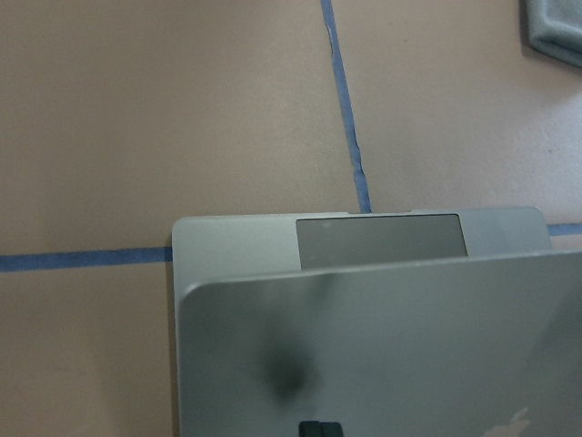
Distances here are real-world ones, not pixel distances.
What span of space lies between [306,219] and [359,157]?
0.255 ft

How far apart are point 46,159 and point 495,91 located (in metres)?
0.39

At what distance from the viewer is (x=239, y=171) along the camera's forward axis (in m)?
0.31

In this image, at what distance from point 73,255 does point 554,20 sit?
19.34 inches

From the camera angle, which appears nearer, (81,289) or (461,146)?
(81,289)

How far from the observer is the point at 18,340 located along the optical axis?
24.4cm

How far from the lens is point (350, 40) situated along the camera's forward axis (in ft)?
1.24

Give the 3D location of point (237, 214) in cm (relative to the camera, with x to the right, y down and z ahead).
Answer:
(-3.8, -0.5, 30.2)

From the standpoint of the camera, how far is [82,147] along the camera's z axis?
0.29m

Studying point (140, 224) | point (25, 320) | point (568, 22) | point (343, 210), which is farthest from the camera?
point (568, 22)

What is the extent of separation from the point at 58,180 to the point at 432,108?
30.6 centimetres

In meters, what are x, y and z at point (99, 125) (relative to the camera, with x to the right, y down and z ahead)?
(-0.134, -0.067, 0.295)

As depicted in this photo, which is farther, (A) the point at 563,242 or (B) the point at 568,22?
(B) the point at 568,22

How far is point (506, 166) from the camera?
0.38 metres

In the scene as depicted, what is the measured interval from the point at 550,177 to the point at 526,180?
0.03 metres

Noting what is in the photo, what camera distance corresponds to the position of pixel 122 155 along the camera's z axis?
29.3 cm

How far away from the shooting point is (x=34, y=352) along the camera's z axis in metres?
0.24

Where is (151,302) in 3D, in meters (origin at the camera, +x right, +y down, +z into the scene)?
(-0.089, 0.052, 0.268)

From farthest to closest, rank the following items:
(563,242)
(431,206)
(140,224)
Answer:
(563,242) > (431,206) > (140,224)

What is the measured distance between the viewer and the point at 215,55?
1.104ft

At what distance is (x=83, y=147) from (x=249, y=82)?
0.438ft

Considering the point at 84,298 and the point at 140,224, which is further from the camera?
the point at 140,224

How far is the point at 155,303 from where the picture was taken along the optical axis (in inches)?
10.58
